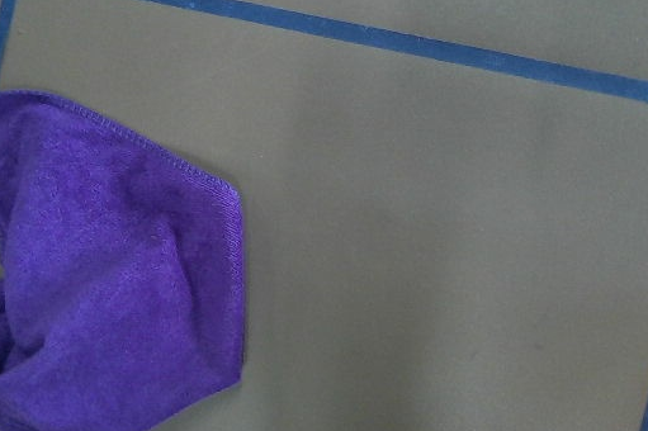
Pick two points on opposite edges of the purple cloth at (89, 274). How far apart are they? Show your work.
Physical size ≈ 12.6 cm
Edges: (2, 264), (243, 294)
Apparent size = √((243 − 2)² + (294 − 264)²) = 243 px
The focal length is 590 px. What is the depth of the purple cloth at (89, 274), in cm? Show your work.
Depth = focal length × physical size / apparent size = 590 × 12.6 / 243 = 30.6 cm
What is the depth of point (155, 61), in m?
0.33
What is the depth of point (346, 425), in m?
0.32
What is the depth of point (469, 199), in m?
0.31
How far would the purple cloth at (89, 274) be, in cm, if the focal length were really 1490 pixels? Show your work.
Depth = focal length × physical size / apparent size = 1490 × 12.6 / 243 = 77.3 cm
